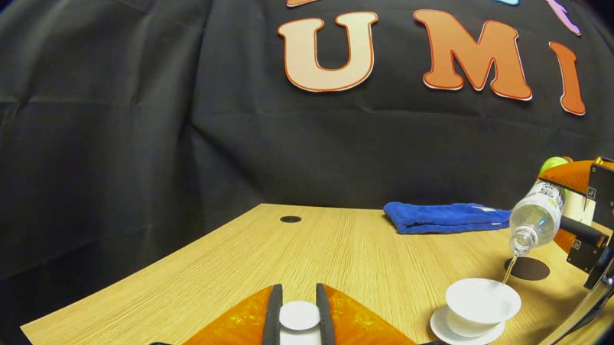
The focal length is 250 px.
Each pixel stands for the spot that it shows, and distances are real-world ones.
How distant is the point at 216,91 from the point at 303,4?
0.500 meters

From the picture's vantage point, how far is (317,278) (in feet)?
1.151

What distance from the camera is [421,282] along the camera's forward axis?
0.319 meters

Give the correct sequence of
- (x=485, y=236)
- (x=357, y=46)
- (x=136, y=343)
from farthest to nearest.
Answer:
(x=357, y=46) > (x=485, y=236) > (x=136, y=343)

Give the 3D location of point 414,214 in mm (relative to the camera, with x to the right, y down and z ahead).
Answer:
(266, 116, 557)

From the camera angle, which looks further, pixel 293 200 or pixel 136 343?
pixel 293 200

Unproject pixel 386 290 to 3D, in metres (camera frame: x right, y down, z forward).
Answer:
(0.120, 0.196, 0.310)

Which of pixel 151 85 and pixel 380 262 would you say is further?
pixel 151 85

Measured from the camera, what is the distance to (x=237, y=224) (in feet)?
2.020

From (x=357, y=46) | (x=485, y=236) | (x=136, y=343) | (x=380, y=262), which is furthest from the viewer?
(x=357, y=46)

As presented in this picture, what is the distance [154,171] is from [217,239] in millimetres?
319

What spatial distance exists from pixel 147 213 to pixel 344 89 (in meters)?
0.711

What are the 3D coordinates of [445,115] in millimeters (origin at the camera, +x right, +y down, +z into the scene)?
(402, -191, 613)

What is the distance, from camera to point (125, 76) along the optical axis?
48.5 centimetres

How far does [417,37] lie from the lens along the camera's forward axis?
593 mm

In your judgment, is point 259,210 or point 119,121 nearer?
point 119,121

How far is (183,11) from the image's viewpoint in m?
0.627

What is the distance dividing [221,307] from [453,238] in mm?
512

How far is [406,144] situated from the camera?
667 millimetres

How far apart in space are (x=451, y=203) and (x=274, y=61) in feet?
2.549

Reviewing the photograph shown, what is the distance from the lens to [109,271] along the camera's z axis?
0.444 meters

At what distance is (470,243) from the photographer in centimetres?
44.1

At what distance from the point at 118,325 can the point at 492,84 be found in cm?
98.5
